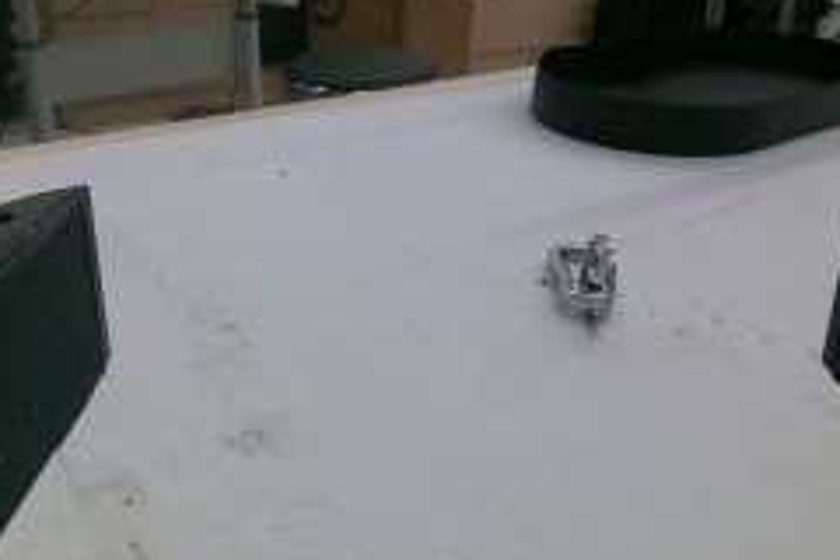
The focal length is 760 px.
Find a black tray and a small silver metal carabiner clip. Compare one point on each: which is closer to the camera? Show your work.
Black tray: at (659, 110), depth ~ 40.4 cm
Small silver metal carabiner clip: at (582, 260), depth ~ 27.9 cm
Compare the depths: 27.9 < 40.4
Closer: small silver metal carabiner clip
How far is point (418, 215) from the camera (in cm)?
33.1
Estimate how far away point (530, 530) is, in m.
0.166
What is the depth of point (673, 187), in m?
0.368
